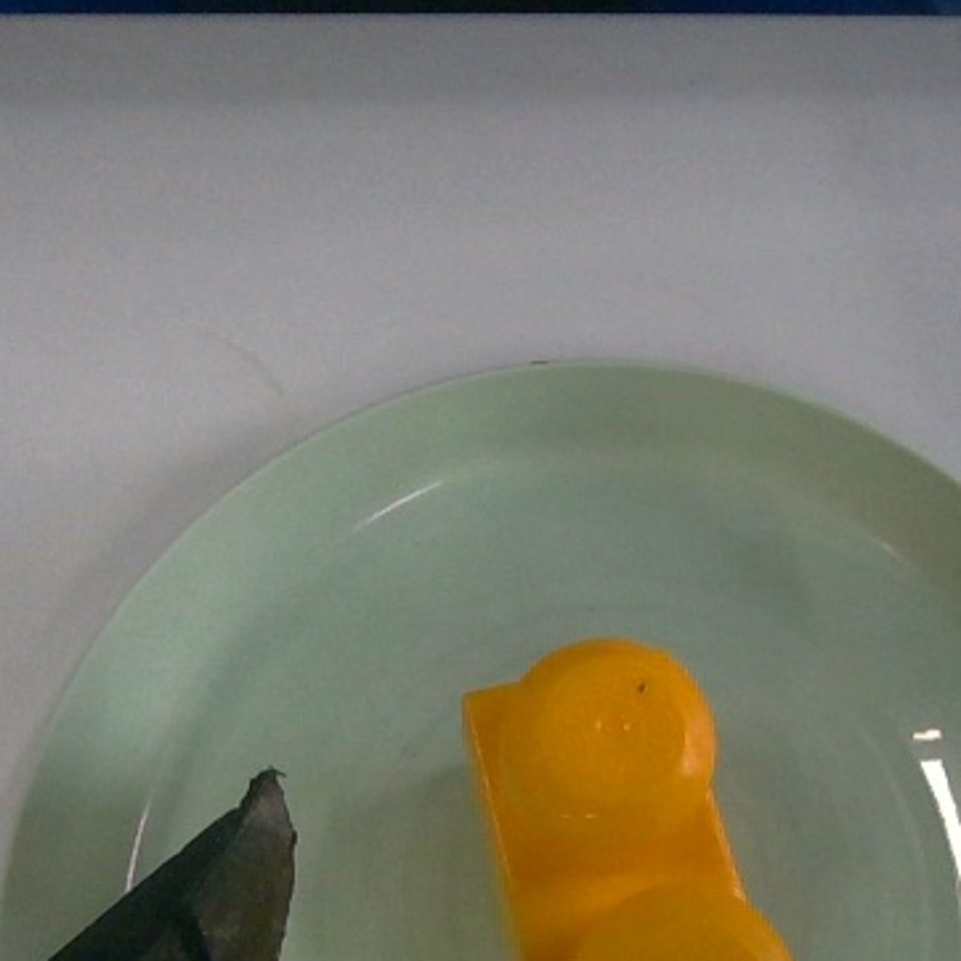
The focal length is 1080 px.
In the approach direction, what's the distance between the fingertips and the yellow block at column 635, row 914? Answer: 13 millimeters
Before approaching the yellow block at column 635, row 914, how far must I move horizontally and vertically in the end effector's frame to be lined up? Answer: 8 millimeters left / 21 millimeters down
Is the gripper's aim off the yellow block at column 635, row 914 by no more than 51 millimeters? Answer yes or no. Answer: yes
